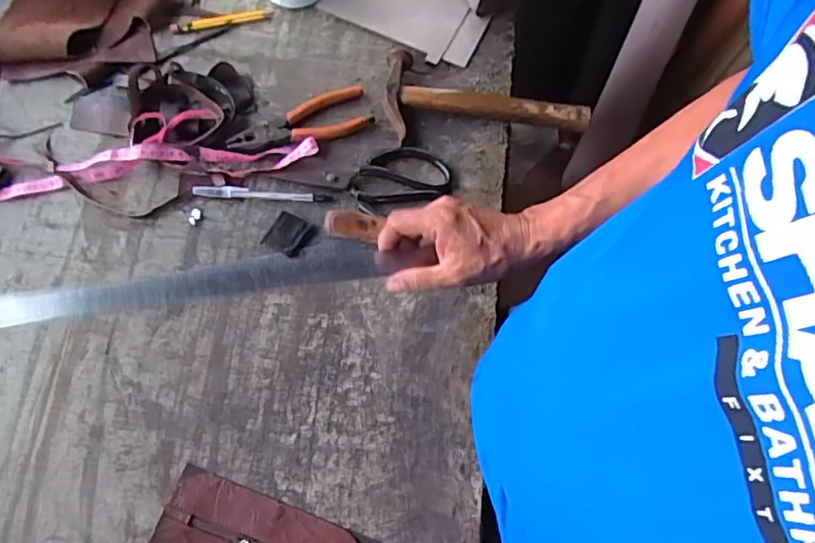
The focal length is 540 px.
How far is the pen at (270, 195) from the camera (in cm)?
59.8
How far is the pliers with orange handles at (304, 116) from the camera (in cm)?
62.0
